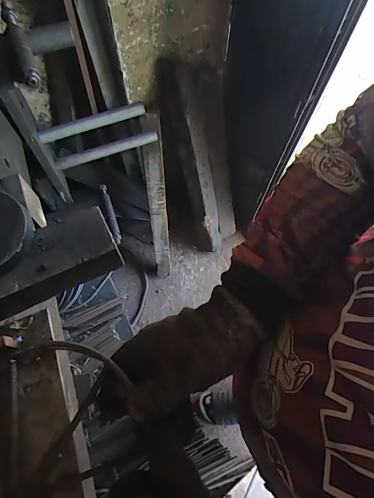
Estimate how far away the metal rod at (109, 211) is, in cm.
98.9
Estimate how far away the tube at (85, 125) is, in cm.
70.7
